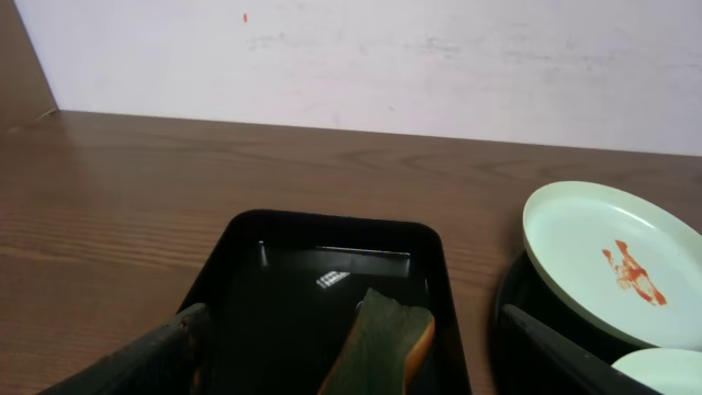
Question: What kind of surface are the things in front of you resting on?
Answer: They are resting on a brown surface with a wood-grain pattern.

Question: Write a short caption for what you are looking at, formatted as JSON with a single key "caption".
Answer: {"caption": "A black tray and pale dishware on a wood-grain table"}

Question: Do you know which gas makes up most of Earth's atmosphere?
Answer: Nitrogen

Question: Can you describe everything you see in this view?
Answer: A black tray sits on a brown wood-grain surface, holding a dark green wedge-like object with an orange-tan edge. To the right, a pale plate with a reddish-orange mark rests on something black, with part of another pale item below it. A whitish wall with faint marks is behind, and dark gripper fingers show at the lower edges.

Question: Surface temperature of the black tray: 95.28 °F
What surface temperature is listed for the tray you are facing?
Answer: 95.28 °F

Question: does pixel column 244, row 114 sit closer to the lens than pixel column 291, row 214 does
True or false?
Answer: false

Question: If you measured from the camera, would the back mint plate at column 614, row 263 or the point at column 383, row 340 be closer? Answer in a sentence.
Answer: Comparing how far the back mint plate at column 614, row 263 and the point at column 383, row 340 are from the camera, the nearer is the point at column 383, row 340.

